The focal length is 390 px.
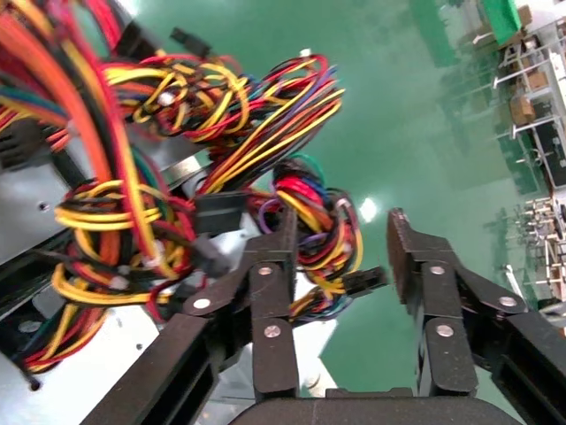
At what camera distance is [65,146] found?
0.17 m

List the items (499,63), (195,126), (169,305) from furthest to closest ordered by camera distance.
(499,63)
(195,126)
(169,305)

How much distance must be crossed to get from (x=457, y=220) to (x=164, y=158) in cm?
294.8

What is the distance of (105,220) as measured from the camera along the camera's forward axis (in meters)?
0.11

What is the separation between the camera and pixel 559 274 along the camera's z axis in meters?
3.51

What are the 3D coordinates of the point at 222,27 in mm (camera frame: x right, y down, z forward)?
(-229, -710, 1505)

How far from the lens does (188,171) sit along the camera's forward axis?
216mm

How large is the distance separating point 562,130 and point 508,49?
3.616 feet

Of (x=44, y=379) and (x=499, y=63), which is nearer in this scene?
(x=44, y=379)

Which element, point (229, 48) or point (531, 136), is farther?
point (531, 136)

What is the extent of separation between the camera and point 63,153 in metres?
0.17

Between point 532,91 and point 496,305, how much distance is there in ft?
16.35

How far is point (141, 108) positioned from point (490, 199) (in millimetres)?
3832

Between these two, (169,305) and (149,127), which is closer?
(169,305)

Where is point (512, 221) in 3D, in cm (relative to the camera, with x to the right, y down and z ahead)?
(226.8, 9.0, 360.7)

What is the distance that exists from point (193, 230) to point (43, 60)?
0.07 metres

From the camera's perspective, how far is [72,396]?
0.549 feet

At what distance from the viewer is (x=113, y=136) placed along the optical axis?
118mm

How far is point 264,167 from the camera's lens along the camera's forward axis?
207mm

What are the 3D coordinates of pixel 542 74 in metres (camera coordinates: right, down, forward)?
(2.815, -1.497, 3.929)

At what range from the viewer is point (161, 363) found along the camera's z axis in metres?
0.08

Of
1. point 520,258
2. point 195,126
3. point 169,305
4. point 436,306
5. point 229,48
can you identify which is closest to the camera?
point 436,306

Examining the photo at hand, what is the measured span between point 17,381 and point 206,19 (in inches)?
60.07
